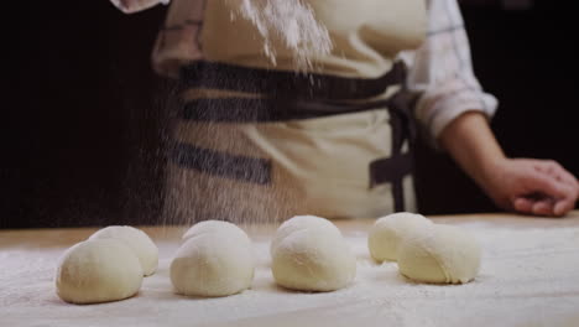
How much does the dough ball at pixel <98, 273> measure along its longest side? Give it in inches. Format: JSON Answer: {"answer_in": 3.5}
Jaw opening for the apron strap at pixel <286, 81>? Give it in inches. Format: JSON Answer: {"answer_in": 1.5}
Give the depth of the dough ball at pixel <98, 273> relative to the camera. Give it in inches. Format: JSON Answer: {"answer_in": 39.1}
